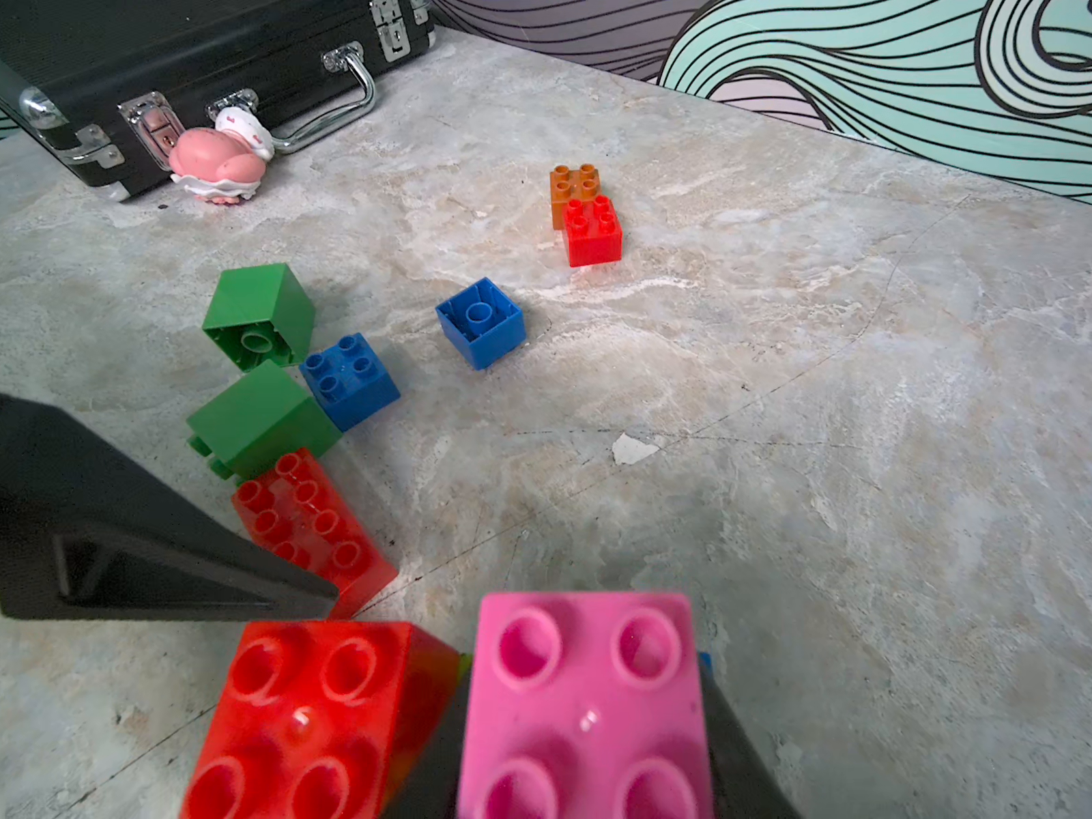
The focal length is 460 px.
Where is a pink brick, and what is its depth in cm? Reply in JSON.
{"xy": [581, 673], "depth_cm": 6.7}
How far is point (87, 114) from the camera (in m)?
0.29
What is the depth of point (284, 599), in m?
0.13
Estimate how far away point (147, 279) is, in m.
0.26
